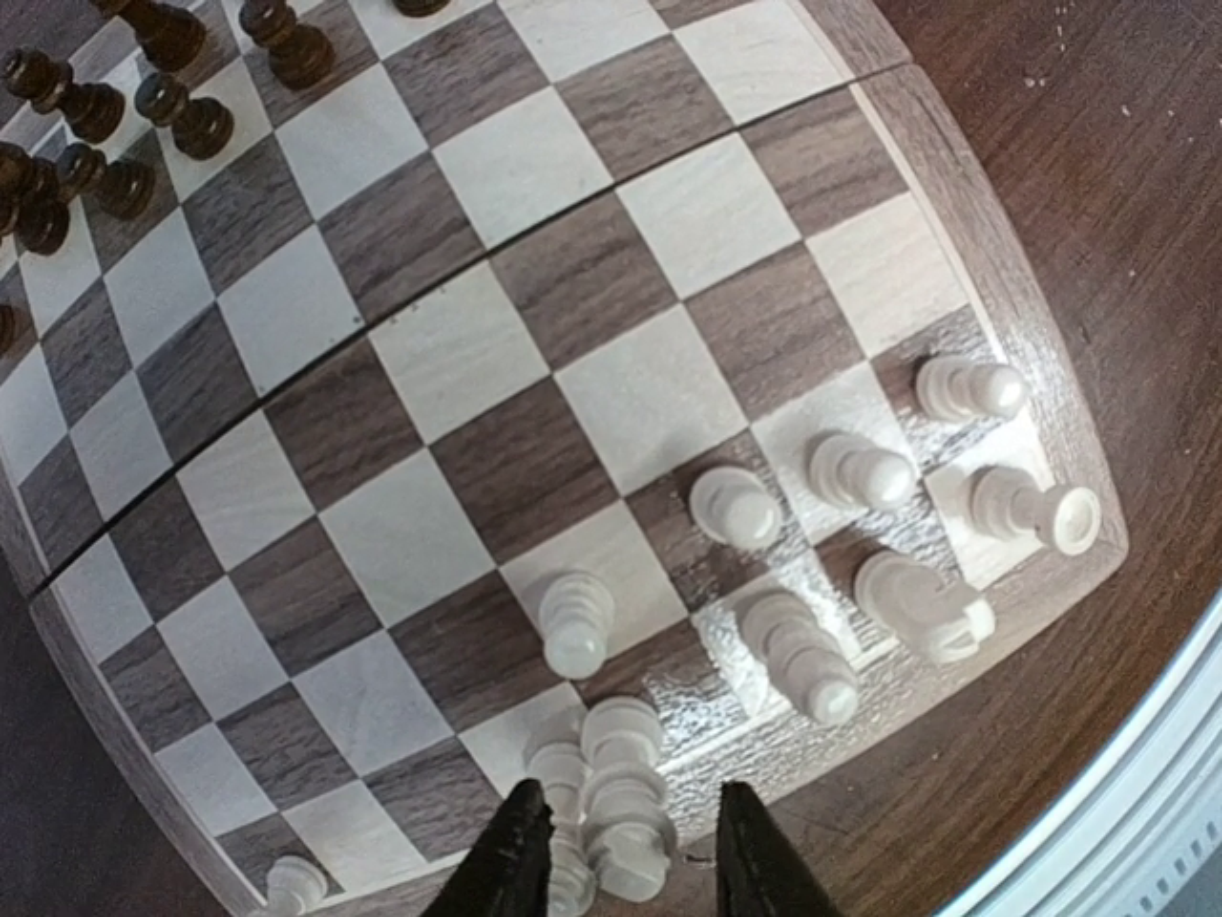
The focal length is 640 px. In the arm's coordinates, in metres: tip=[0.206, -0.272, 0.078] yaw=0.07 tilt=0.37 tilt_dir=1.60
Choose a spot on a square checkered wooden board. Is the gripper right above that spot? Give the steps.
Square checkered wooden board: at (413, 358)
Spot straight below the gripper: (636, 810)
Offset right in the image ≈ -0.047 m
Offset up in the image ≈ 0.075 m
Image right, in the arm's axes = (cos(yaw), sin(yaw)) = (cos(0.07), sin(0.07)) = (0.998, 0.070)
Image up, in the arm's axes = (-sin(yaw), cos(yaw)) = (-0.070, 0.998)
Move = offset right × image right + offset up × image up = -0.047 × (0.998, 0.070) + 0.075 × (-0.070, 0.998) = (-0.052, 0.072) m
Goal = tip + move = (0.206, -0.272) + (-0.052, 0.072) = (0.154, -0.200) m
Distance to move = √((-0.052)² + 0.072²) = 0.089 m
Lined up (within 0.02 m)? 0.089 ≥ 0.02, so no
